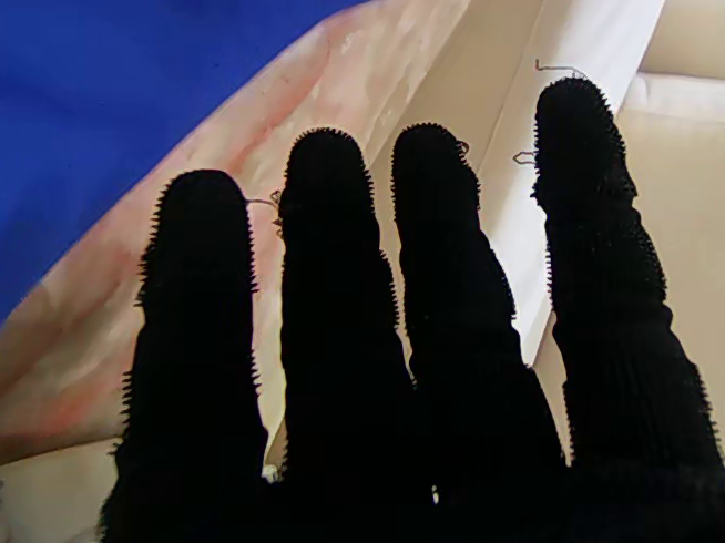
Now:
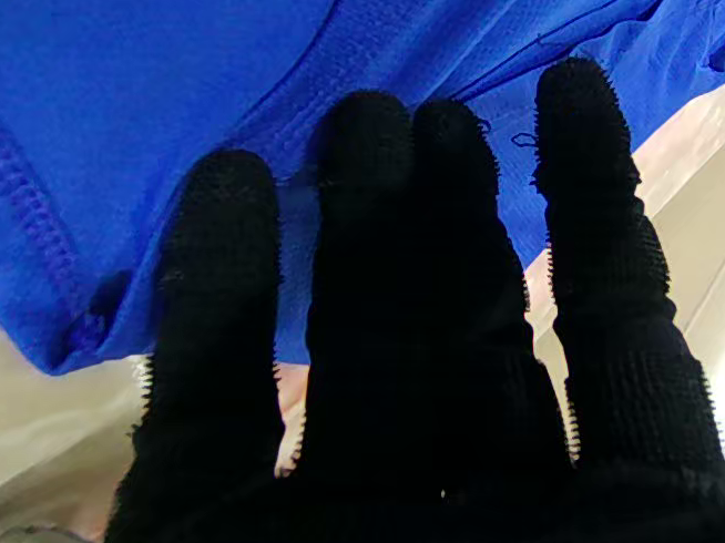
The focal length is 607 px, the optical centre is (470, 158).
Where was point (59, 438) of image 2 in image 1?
out of view
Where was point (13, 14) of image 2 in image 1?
out of view
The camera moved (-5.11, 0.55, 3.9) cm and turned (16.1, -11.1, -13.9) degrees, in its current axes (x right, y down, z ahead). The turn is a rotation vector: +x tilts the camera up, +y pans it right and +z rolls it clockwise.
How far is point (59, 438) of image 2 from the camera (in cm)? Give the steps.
Match in image 1: out of view, so can't triangulate
Depth ≈ 13.5 cm
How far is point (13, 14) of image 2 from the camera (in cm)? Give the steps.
Match in image 1: out of view, so can't triangulate
Depth ≈ 7.7 cm
